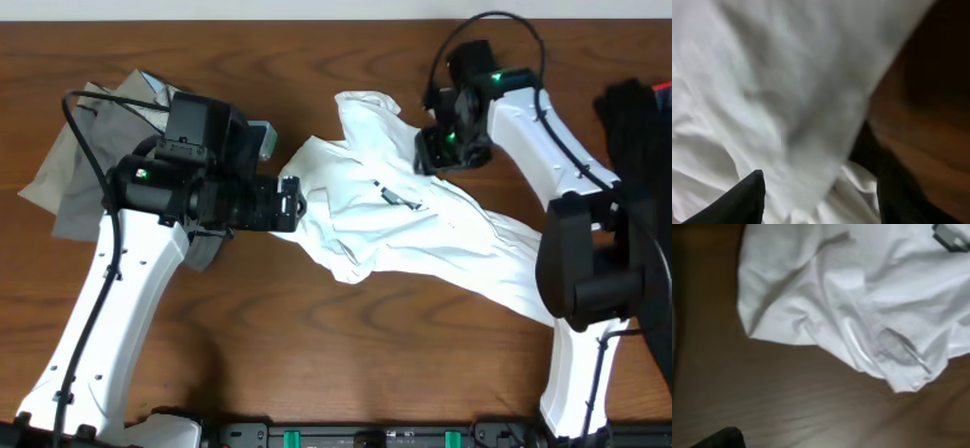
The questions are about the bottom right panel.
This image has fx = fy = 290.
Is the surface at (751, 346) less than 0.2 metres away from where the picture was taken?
No

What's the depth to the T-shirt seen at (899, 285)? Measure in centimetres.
~29.0 centimetres

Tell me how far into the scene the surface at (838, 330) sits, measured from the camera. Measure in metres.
~0.282 metres

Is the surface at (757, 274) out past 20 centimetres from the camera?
Yes

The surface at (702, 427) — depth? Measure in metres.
~0.272 metres

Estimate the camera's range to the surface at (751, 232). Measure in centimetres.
~26.6 centimetres

